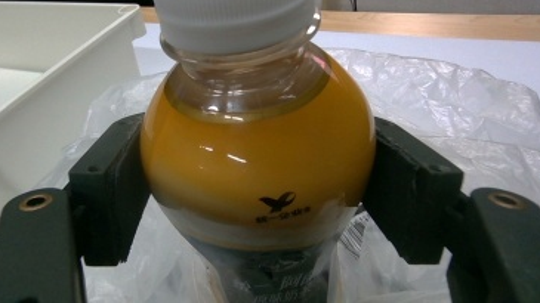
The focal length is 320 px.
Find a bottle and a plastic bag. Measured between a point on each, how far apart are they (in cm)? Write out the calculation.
Bottle: pixel (258, 135), depth ≈ 6.5 cm
Plastic bag: pixel (472, 114), depth ≈ 23.5 cm
Difference across the image ≈ 17.2 cm
Depth difference = 23.5 - 6.5 = 17.0 cm
Straight-line distance = √(difference across the image² + depth difference²) = √(17.2² + 17.0²) = 24.2 cm
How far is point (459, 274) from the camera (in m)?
0.065
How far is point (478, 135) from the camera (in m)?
0.222
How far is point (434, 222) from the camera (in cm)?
7.2
